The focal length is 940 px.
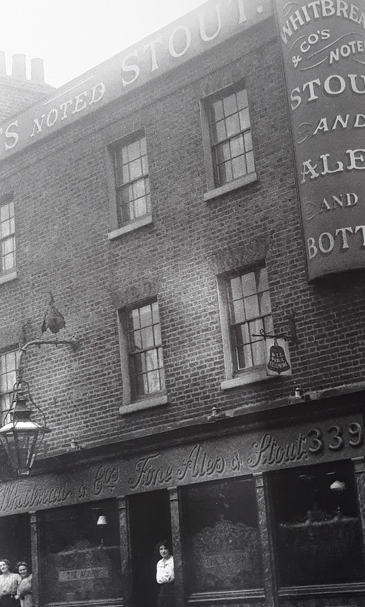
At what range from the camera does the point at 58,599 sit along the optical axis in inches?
667

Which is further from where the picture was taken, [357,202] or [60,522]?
[60,522]

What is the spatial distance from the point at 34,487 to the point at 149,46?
847 centimetres

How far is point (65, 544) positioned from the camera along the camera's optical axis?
17.1 m

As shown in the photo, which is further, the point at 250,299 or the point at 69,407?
the point at 69,407

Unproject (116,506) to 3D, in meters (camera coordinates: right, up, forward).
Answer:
(-1.15, -3.52, 16.25)

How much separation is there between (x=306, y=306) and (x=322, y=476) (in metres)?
2.47

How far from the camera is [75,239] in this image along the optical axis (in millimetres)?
17769

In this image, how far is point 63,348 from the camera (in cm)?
1775

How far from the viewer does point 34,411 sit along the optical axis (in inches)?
713

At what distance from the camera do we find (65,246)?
59.0 ft

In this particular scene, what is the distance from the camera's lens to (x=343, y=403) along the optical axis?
13.1m

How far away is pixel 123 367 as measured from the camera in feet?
54.2

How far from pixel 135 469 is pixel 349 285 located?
5.10 m

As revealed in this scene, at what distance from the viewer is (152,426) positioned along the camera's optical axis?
1578cm

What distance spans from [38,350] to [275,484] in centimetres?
627

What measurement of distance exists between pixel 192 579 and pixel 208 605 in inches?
20.7

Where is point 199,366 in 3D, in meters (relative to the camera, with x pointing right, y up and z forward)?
(0.28, -1.02, 15.24)

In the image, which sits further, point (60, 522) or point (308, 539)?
point (60, 522)

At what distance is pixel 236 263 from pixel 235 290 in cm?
48

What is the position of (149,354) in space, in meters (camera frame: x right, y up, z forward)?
(-0.58, -0.88, 16.34)
